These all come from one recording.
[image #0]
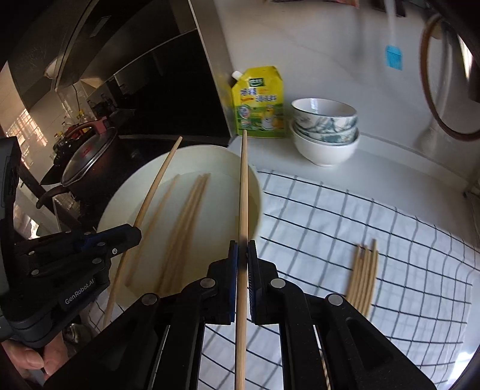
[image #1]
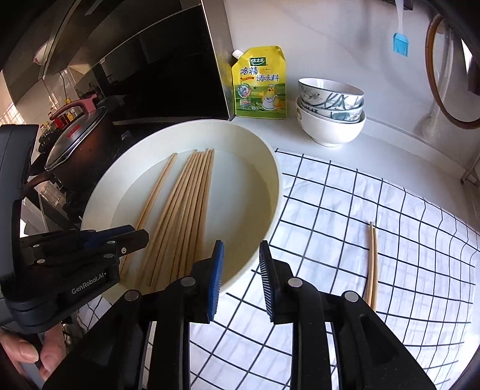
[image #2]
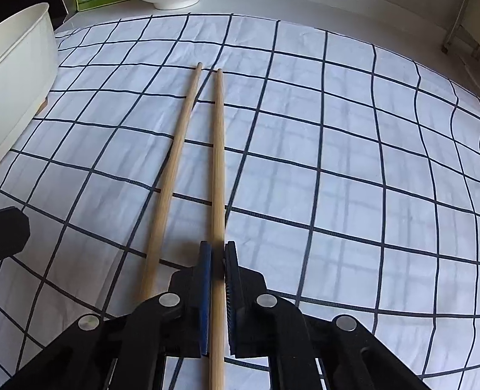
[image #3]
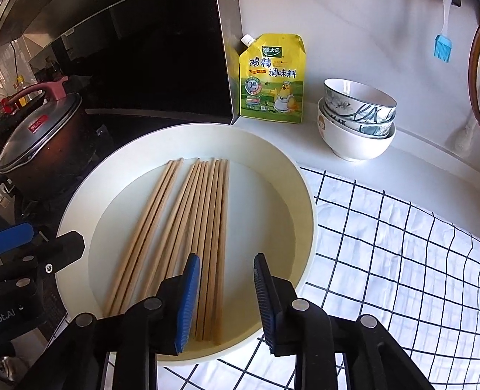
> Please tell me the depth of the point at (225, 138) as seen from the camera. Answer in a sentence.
Along the camera's viewing axis, the point at (225, 138) is 300 mm out.
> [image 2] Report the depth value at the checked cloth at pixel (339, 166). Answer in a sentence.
The checked cloth at pixel (339, 166) has a depth from the camera of 156 mm.
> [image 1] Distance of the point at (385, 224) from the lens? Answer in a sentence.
Looking through the camera, the point at (385, 224) is about 213 mm away.
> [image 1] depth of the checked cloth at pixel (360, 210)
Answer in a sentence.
Measured from the camera, the checked cloth at pixel (360, 210) is 232 mm away.
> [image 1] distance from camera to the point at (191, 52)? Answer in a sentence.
The camera is separated from the point at (191, 52) by 276 mm.
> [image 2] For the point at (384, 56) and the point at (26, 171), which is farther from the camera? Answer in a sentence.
Of the point at (384, 56) and the point at (26, 171), the camera is farther from the point at (384, 56).
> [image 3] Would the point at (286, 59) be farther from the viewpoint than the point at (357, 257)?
yes
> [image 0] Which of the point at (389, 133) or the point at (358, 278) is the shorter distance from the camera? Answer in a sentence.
Of the point at (389, 133) and the point at (358, 278), the camera is closer to the point at (358, 278).
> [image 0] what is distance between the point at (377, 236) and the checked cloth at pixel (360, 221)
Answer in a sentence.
The direct distance between the point at (377, 236) and the checked cloth at pixel (360, 221) works out to 39 mm.
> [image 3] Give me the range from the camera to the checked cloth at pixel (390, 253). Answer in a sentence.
Seen from the camera, the checked cloth at pixel (390, 253) lies at a depth of 246 mm.
